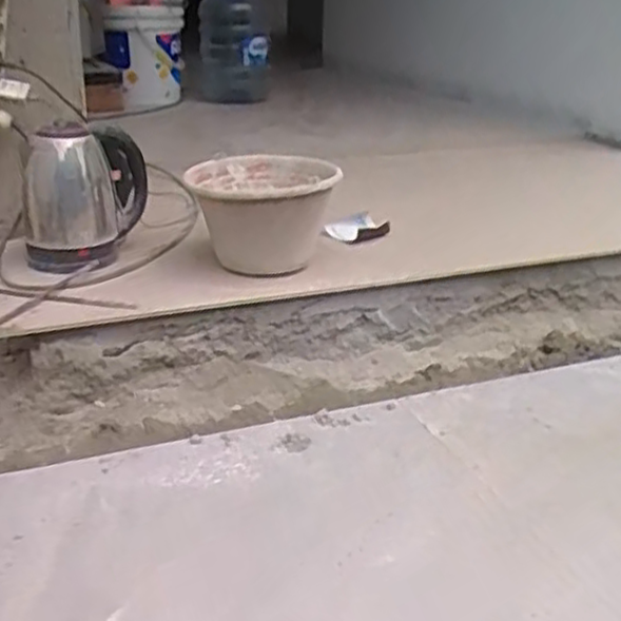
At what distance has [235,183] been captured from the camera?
53.51 inches

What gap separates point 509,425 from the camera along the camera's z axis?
108.0cm

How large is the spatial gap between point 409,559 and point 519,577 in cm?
11.3

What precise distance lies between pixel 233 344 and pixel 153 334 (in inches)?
5.19

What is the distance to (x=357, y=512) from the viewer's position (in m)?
0.892

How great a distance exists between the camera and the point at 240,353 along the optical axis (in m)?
1.227

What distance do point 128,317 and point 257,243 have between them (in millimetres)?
276

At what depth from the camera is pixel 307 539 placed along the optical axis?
33.33 inches

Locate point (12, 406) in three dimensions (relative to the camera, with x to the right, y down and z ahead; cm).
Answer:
(-41.8, 13.5, 108.4)

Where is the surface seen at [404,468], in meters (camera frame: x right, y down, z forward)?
(0.116, 0.196, 0.976)

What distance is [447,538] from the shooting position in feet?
2.827

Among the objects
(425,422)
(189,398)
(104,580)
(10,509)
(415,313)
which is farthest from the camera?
(415,313)

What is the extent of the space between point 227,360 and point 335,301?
20.5cm

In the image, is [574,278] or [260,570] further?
[574,278]

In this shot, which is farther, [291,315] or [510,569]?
[291,315]

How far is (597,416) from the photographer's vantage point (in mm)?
1096

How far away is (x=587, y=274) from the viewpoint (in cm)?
146.8

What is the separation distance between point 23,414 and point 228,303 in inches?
13.12

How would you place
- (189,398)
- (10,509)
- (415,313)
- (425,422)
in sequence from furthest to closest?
(415,313), (189,398), (425,422), (10,509)

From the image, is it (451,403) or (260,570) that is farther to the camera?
(451,403)

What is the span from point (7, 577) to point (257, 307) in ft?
1.847

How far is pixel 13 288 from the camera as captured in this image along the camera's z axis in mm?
1166

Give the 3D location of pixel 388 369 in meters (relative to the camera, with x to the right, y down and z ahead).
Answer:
(0.132, 0.100, 1.334)
